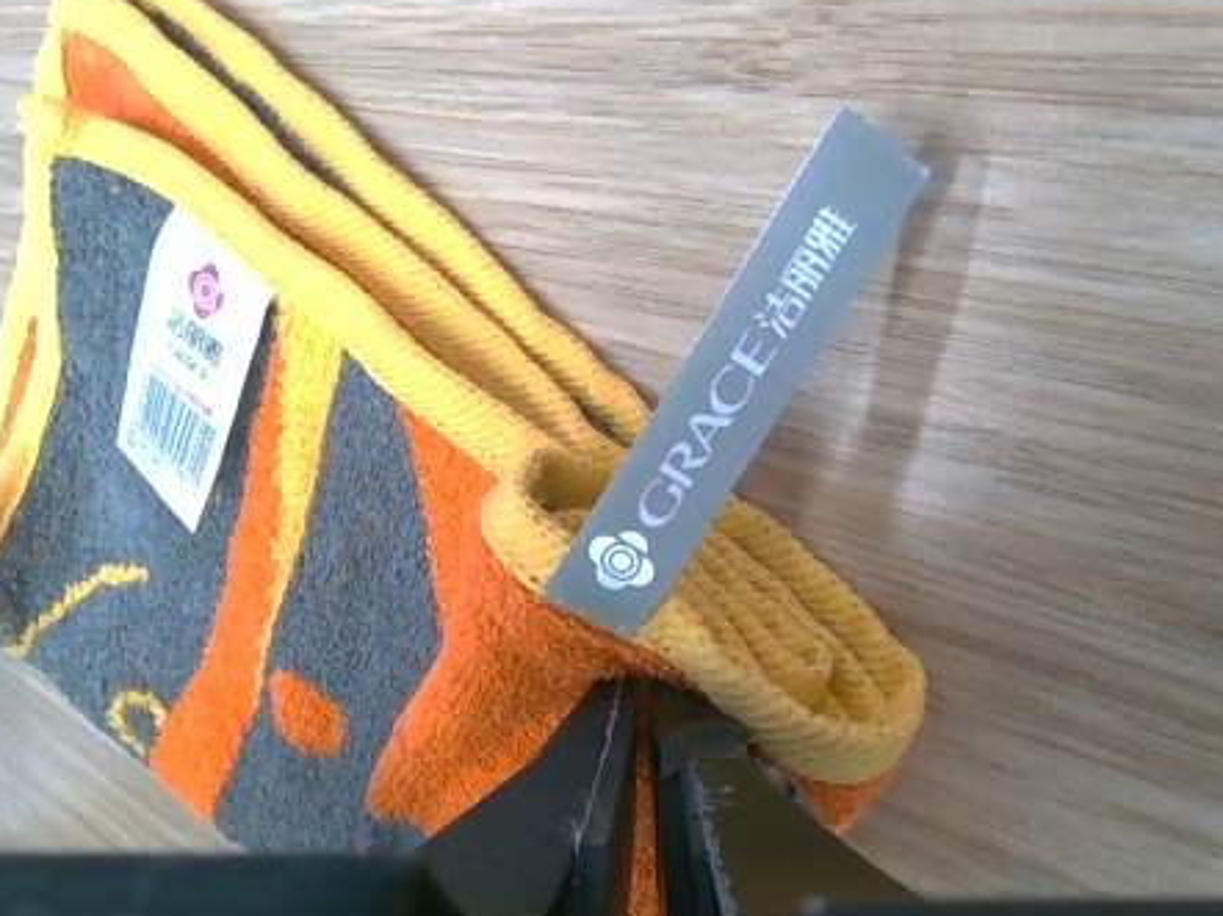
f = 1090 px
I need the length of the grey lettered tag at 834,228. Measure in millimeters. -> 61 mm
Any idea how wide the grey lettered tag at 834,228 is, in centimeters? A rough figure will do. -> 1 cm
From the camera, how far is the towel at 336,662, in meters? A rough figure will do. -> 0.19 m
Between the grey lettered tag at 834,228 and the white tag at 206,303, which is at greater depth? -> the white tag
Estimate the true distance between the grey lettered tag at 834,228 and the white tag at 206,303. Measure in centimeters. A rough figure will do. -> 11 cm
